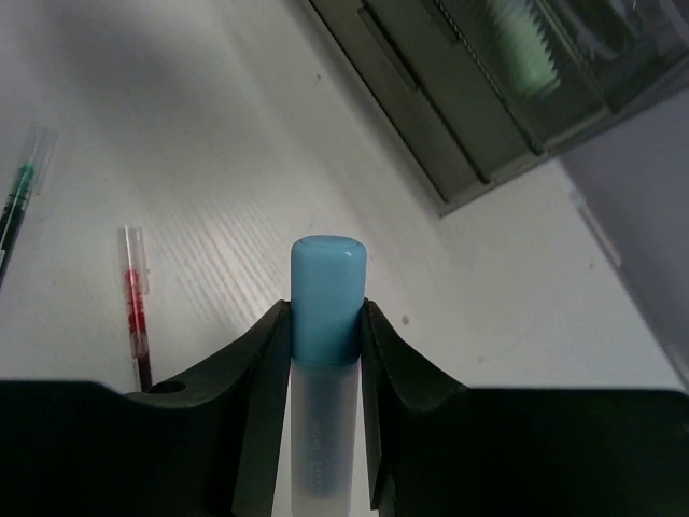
true width of the smooth light-blue cap at x=328, y=263: 2.3 cm
the smooth light-blue cap at x=328, y=263 longest dimension: 4.2 cm
the red pen at x=135, y=271 observed depth: 26.9 cm
